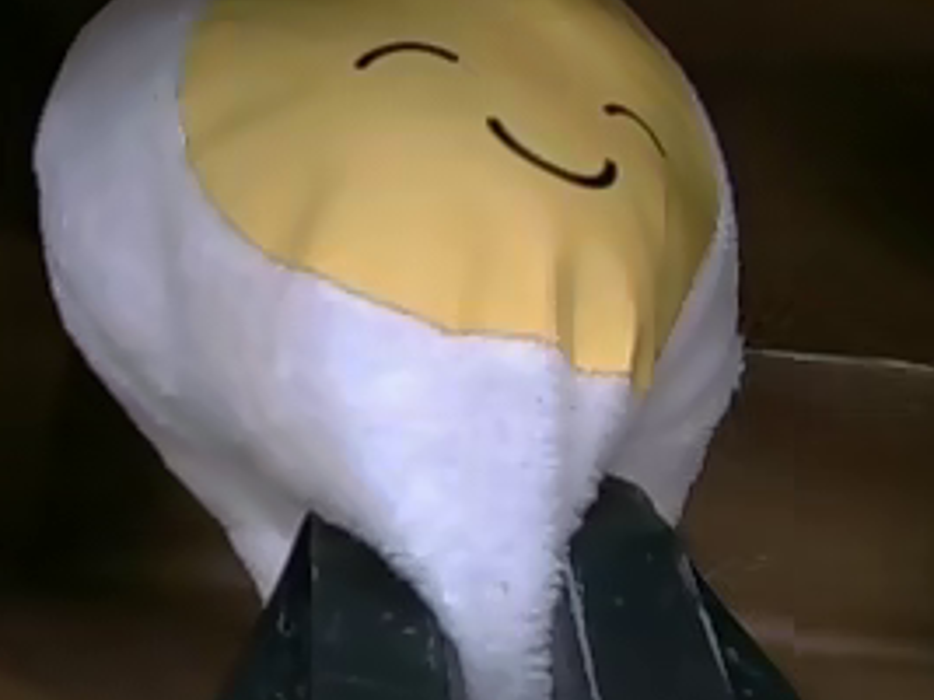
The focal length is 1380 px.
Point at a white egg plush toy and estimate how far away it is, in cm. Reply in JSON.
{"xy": [390, 215], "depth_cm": 8.2}
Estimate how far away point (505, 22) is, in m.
0.096
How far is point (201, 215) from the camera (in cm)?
8.9
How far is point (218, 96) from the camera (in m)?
0.094
